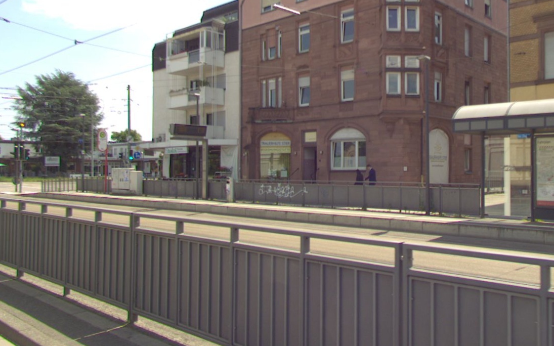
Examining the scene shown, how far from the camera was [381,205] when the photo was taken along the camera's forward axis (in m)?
16.2

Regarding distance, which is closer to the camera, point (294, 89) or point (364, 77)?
point (364, 77)

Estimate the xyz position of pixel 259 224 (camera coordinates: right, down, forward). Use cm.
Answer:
(-54, 162, 1660)

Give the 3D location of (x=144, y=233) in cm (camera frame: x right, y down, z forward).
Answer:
(-366, 164, 1473)

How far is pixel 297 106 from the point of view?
108 ft

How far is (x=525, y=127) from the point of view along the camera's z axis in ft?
36.1

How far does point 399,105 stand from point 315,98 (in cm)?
654

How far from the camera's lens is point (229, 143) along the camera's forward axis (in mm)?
37842

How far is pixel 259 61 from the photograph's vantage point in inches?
1394

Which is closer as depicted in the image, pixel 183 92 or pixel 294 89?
pixel 294 89

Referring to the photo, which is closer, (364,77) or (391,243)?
(391,243)

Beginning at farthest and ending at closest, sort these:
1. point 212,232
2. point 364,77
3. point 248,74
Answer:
point 248,74, point 364,77, point 212,232

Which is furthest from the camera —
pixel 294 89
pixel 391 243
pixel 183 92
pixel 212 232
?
pixel 183 92

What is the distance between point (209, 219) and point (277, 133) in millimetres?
15170

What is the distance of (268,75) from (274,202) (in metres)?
16.8

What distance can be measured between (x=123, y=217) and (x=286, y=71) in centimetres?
1671

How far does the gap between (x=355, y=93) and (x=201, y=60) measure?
1172 centimetres

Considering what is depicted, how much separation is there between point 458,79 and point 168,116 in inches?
960

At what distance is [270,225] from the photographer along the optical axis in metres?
16.1

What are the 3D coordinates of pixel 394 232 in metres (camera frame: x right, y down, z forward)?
(3.10, 1.52, 13.05)

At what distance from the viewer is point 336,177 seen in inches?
1195

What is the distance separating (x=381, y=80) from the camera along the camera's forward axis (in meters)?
27.7

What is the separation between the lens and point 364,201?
16614 millimetres
